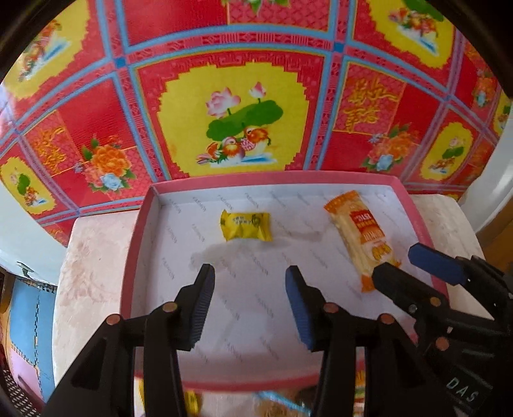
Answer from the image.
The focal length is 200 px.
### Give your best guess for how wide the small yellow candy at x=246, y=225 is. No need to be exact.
Approximately 2 centimetres.

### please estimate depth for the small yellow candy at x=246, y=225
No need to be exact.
It's roughly 16 centimetres from the lens.

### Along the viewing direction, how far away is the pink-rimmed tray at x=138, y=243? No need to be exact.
It's about 15 centimetres away.

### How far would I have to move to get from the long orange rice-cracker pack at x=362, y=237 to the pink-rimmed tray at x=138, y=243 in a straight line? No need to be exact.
I get 19 centimetres.

